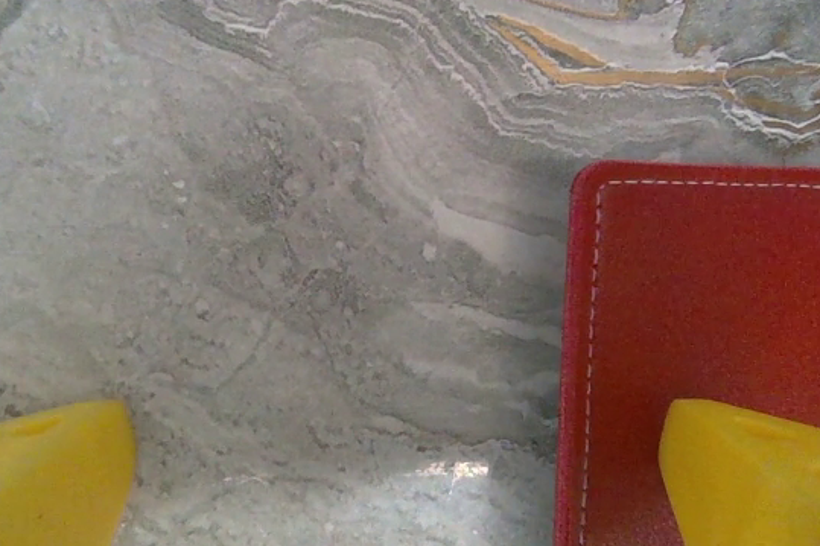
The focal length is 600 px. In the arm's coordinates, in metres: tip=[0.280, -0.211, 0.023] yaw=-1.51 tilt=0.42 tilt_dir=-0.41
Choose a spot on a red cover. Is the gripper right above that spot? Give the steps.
Red cover: pixel (721, 300)
Spot straight below the gripper: (384, 411)
Offset right in the image ≈ 0.053 m
Offset up in the image ≈ 0.019 m
Image right, in the arm's axes = (cos(yaw), sin(yaw)) = (cos(-1.51), sin(-1.51)) = (0.061, -0.998)
Image up, in the arm's axes = (-sin(yaw), cos(yaw)) = (0.998, 0.061)
Move = offset right × image right + offset up × image up = 0.053 × (0.061, -0.998) + 0.019 × (0.998, 0.061) = (0.022, -0.052) m
New position = tip + move = (0.280, -0.211) + (0.022, -0.052) = (0.302, -0.263) m
Distance to move = √(0.022² + (-0.052)²) = 0.056 m
Lined up (within 0.02 m)? 0.056 ≥ 0.02, so no
